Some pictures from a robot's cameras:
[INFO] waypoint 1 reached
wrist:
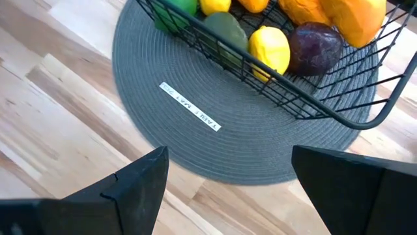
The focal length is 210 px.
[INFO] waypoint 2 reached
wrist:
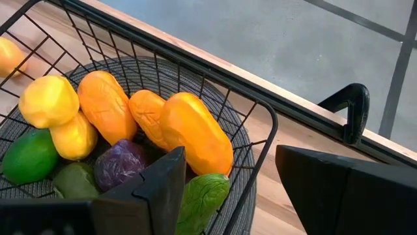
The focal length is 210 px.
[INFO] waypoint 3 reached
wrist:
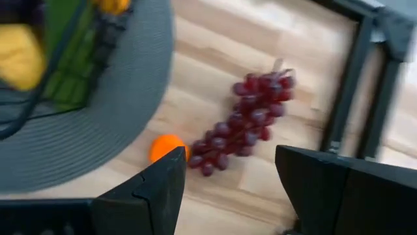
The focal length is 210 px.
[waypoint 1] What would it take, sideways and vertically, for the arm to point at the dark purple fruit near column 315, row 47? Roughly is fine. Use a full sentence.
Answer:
Getting the TCP in line with the dark purple fruit near column 315, row 47 takes 11 cm to the right and 5 cm up.
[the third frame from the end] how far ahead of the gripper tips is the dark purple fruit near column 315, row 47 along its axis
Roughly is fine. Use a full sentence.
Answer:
Measured along the approach axis, the fingertips are short of the dark purple fruit near column 315, row 47 by 16 cm.
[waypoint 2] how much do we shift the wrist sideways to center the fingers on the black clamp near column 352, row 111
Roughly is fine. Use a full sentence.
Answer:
Compared with the fingertips, the black clamp near column 352, row 111 sits off to the side by 20 cm to the right.
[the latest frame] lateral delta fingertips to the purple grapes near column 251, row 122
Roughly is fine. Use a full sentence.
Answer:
Taken left-right from the claw, the purple grapes near column 251, row 122 is located 3 cm to the right.
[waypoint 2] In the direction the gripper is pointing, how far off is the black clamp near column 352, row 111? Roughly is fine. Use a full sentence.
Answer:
The remaining forward travel before the fingers are even with the black clamp near column 352, row 111 is 20 cm.
